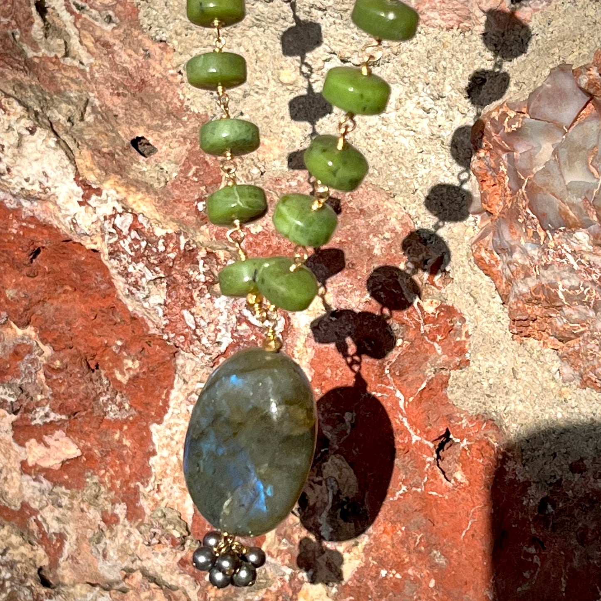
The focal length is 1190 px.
[request] Can you tell how far the oval labradorite stone @ 251,441 is from the camera?
(A) 34 millimeters
(B) 105 millimeters
(C) 60 millimeters
(D) 186 millimeters
[reply] (D)
[request] How much distance lies between the spot at pixel 141,111 and the oval labradorite stone @ 251,441, point to point?
(A) 59 millimeters
(B) 29 millimeters
(C) 7 millimeters
(D) 14 millimeters
[reply] (A)
[request] what depth is the spot at pixel 231,213 at
(A) 351 millimeters
(B) 188 millimeters
[reply] (B)
[request] Range to the spot at pixel 289,69?
(A) 199 millimeters
(B) 434 millimeters
[reply] (A)
